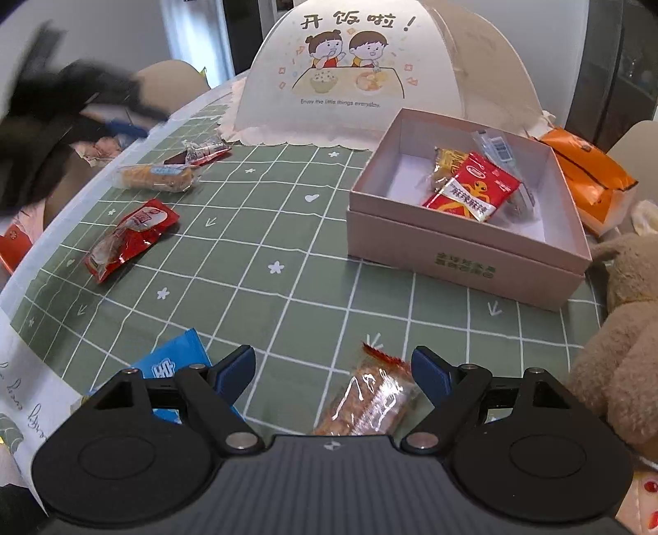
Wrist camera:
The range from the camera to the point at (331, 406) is 19.1 centimetres.
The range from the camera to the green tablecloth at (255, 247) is 28.6 centimetres.
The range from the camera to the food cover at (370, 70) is 36.5 centimetres.
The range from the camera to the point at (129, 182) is 36.6 centimetres.
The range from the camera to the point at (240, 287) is 25.8 centimetres.
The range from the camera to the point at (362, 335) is 22.4 centimetres.
